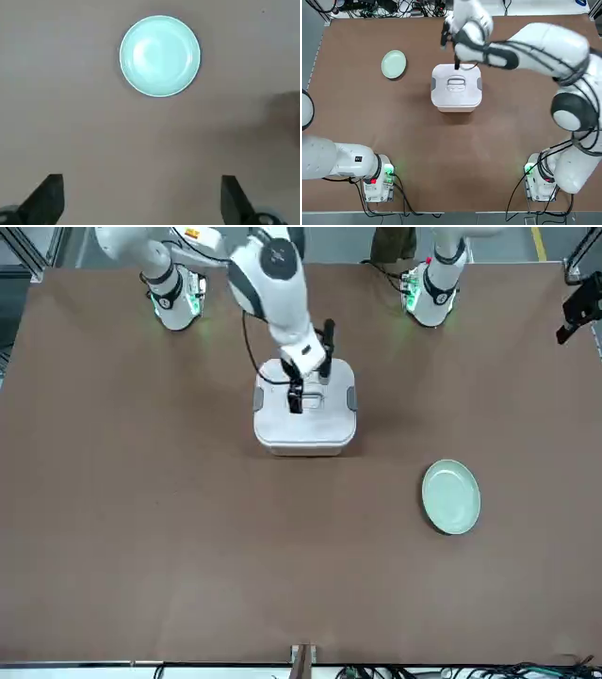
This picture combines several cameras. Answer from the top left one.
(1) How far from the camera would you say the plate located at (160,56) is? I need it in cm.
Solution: 67.7
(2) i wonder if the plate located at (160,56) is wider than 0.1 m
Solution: yep
